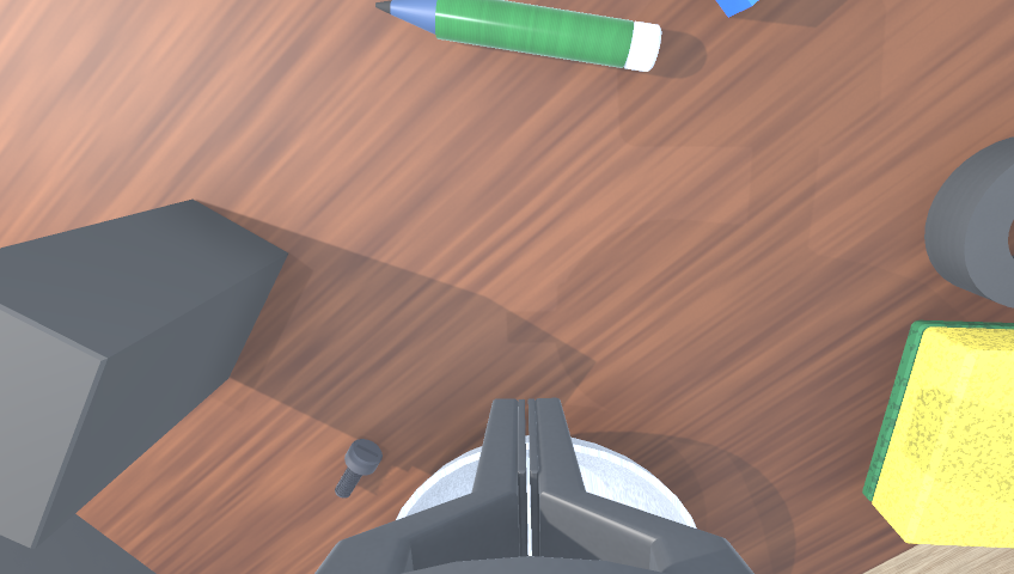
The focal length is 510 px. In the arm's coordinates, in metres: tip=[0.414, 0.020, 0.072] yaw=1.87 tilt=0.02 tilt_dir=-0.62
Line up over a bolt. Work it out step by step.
Bolt: pixel (358, 464)
Where the gripper would land: (528, 282)
Offset right in the picture ≈ -0.076 m
Offset up in the picture ≈ -0.077 m
Picture right, in the arm's axes = (cos(yaw), sin(yaw)) = (cos(1.87), sin(1.87)) = (-0.295, 0.956)
Picture up, in the arm's axes = (-sin(yaw), cos(yaw)) = (-0.956, -0.295)
Move = offset right · picture right + offset up · picture up = -0.076 · (-0.295, 0.956) + (-0.077) · (-0.956, -0.295) = (0.096, -0.050) m
Target = tip + move = (0.414, 0.020) + (0.096, -0.050) = (0.510, -0.030) m
Distance to move = √(0.096² + (-0.050)²) = 0.108 m
Lined up before the move (within 0.02 m)? 0.108 ≥ 0.02, so no
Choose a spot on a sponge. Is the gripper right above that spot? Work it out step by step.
Sponge: pixel (950, 438)
Where the gripper would land: (528, 282)
Offset right in the picture ≈ 0.156 m
Offset up in the picture ≈ -0.054 m
Picture right, in the arm's axes = (cos(yaw), sin(yaw)) = (cos(1.87), sin(1.87)) = (-0.295, 0.956)
Picture up, in the arm's axes = (-sin(yaw), cos(yaw)) = (-0.956, -0.295)
Move = offset right · picture right + offset up · picture up = 0.156 · (-0.295, 0.956) + (-0.054) · (-0.956, -0.295) = (0.006, 0.165) m
Target = tip + move = (0.414, 0.020) + (0.006, 0.165) = (0.420, 0.185) m
Distance to move = √(0.006² + 0.165²) = 0.165 m
Lined up (within 0.02 m)? 0.165 ≥ 0.02, so no
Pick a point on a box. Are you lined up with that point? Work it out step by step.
Box: pixel (115, 348)
Where the gripper would land: (528, 282)
Offset right in the picture ≈ -0.098 m
Offset up in the picture ≈ 0.016 m, after correcting for the viewing angle (in raw pixels, the point is below the landing spot)
Picture right, in the arm's axes = (cos(yaw), sin(yaw)) = (cos(1.87), sin(1.87)) = (-0.295, 0.956)
Picture up, in the arm's axes = (-sin(yaw), cos(yaw)) = (-0.956, -0.295)
Move = offset right · picture right + offset up · picture up = -0.098 · (-0.295, 0.956) + 0.016 · (-0.956, -0.295) = (0.014, -0.098) m
Target = tip + move = (0.414, 0.020) + (0.014, -0.098) = (0.428, -0.078) m
Distance to move = √(0.014² + (-0.098)²) = 0.099 m
Lined up (within 0.02 m)? 0.099 ≥ 0.02, so no
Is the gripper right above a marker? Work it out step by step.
Marker: pixel (535, 30)
Where the gripper would land: (528, 282)
Offset right in the picture ≈ 0.005 m
Offset up in the picture ≈ 0.092 m
Picture right, in the arm's axes = (cos(yaw), sin(yaw)) = (cos(1.87), sin(1.87)) = (-0.295, 0.956)
Picture up, in the arm's axes = (-sin(yaw), cos(yaw)) = (-0.956, -0.295)
Move = offset right · picture right + offset up · picture up = 0.005 · (-0.295, 0.956) + 0.092 · (-0.956, -0.295) = (-0.089, -0.022) m
Target = tip + move = (0.414, 0.020) + (-0.089, -0.022) = (0.325, -0.002) m
Distance to move = √((-0.089)² + (-0.022)²) = 0.092 m
Lined up (within 0.02 m)? 0.092 ≥ 0.02, so no
